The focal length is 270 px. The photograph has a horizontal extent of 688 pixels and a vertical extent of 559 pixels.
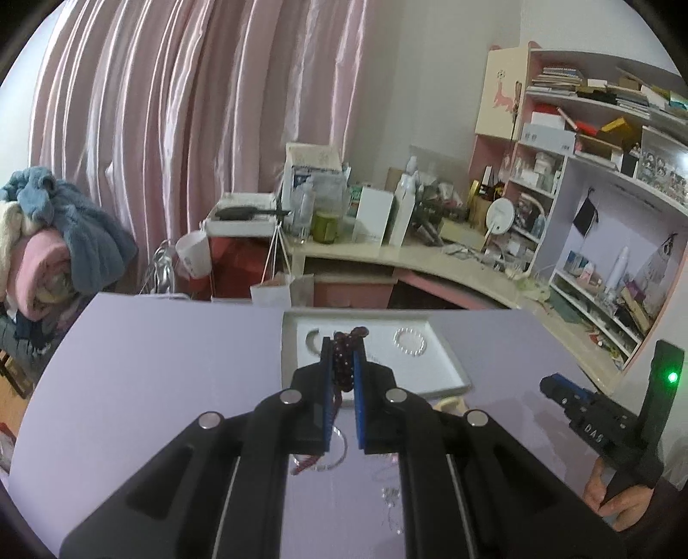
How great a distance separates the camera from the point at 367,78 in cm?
87.1

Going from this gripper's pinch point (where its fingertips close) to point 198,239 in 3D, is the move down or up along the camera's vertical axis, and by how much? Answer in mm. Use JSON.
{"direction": "up", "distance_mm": 143}

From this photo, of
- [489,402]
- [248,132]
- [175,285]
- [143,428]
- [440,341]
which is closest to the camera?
[143,428]

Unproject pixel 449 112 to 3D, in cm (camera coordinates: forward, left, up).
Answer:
(102.8, -52.0, 82.4)

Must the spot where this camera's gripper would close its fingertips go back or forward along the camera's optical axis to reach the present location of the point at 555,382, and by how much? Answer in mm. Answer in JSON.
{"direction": "forward", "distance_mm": 52}

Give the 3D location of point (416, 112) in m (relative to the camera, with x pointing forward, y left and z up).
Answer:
(1.004, -0.336, 0.775)

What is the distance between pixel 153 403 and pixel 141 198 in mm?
930

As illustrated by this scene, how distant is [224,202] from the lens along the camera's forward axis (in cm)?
79.9

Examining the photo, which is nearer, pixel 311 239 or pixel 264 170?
pixel 311 239

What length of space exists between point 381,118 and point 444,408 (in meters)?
1.11

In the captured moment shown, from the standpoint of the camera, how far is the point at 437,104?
3.272ft

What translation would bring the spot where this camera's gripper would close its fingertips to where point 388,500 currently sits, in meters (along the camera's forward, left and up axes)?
(0.095, -0.052, -0.220)

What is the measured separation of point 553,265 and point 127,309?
1.47 m

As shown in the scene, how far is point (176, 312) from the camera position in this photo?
0.43 metres

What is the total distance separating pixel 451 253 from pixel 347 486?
0.94 metres

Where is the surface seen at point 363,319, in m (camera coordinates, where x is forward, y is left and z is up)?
(0.503, -0.040, -0.073)

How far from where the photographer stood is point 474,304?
818 millimetres

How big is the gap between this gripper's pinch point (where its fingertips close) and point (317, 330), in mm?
341

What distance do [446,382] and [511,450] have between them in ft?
1.34

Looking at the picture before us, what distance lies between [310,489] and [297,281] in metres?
0.60

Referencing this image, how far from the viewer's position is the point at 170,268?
73.9 cm

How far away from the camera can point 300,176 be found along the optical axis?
2.676 ft

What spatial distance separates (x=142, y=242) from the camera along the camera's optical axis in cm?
90.0

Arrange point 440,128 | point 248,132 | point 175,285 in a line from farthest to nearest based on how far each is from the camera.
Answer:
1. point 440,128
2. point 248,132
3. point 175,285

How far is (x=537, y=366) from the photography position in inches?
18.26

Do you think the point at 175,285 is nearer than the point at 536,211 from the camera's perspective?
Yes
